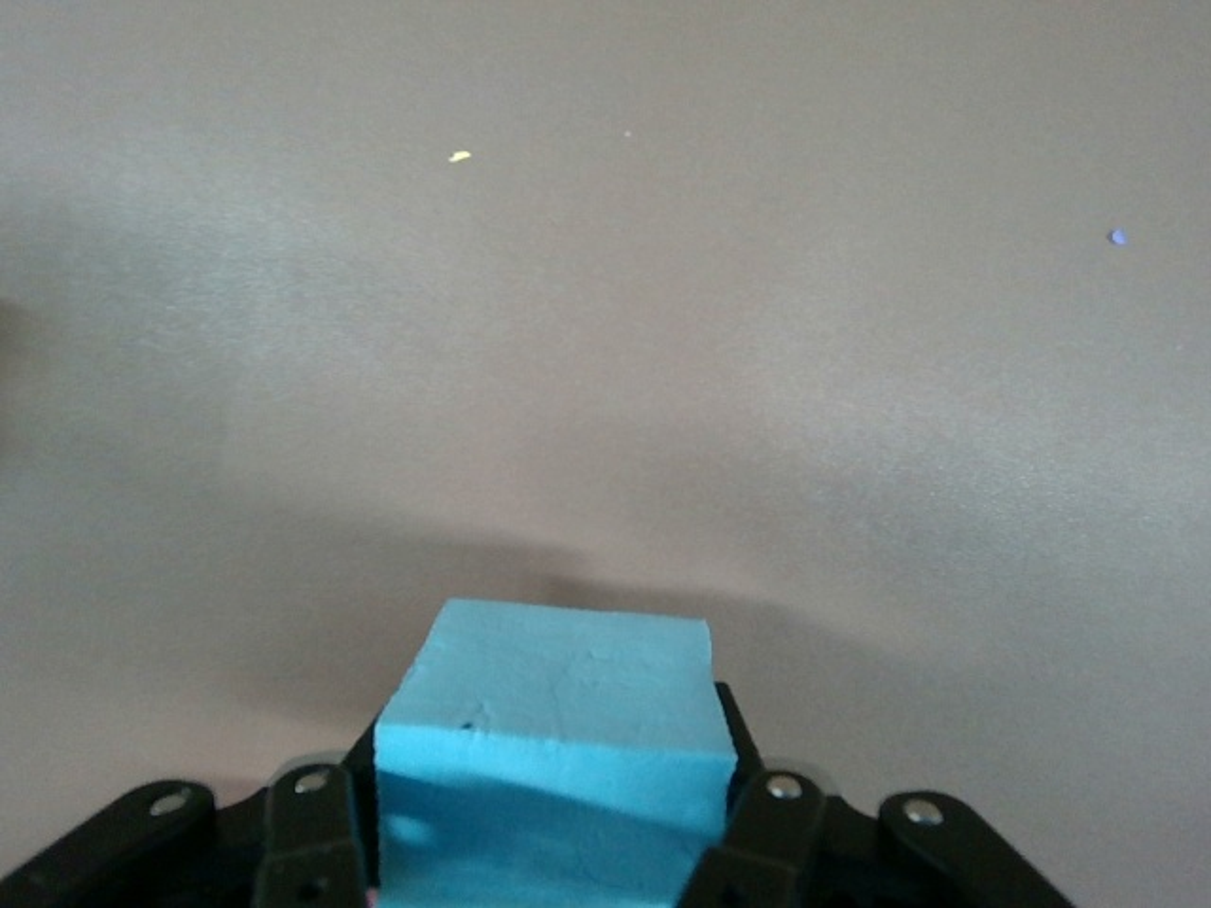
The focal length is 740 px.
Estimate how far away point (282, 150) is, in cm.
21.0
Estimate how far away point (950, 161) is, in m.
0.217
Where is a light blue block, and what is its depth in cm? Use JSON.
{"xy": [557, 757], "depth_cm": 11.8}
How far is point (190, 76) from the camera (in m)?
0.207
